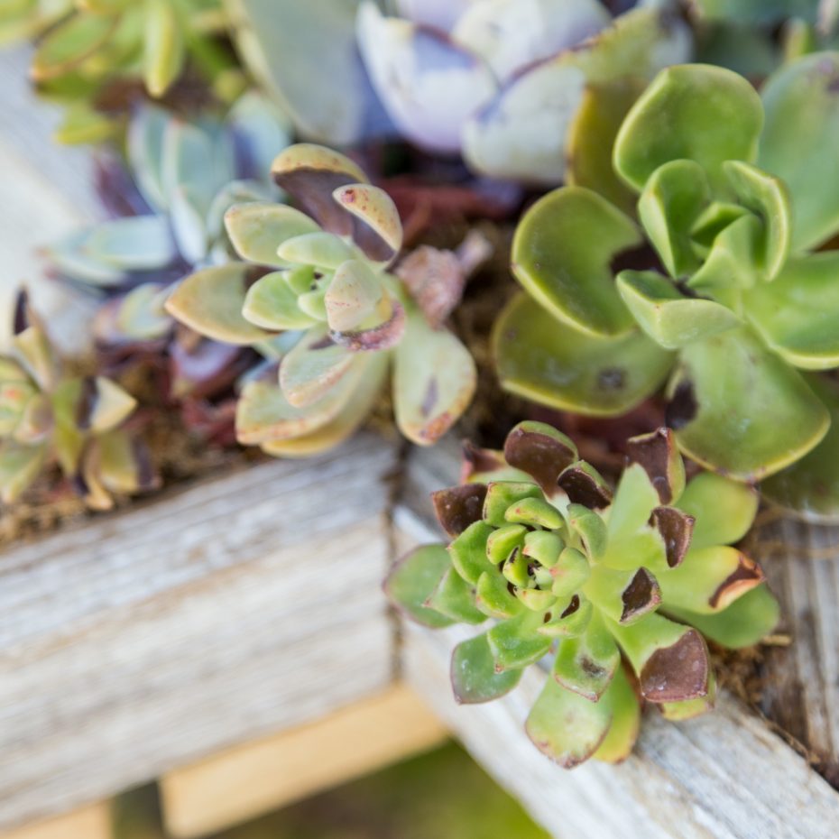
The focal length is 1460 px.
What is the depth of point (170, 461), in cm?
34.2
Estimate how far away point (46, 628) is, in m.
0.315
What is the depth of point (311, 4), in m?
0.338
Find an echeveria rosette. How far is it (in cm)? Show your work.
Location: (588, 585)
Opposite edges: (399, 563), (778, 612)
Size in the image = sqrt((778 - 399)^2 + (612 - 563)^2) = 382 px
Actual size ≈ 7.0 cm
Depth = focal length * actual size / size in the image = 1460 * 7.0 / 382 = 26.8 cm
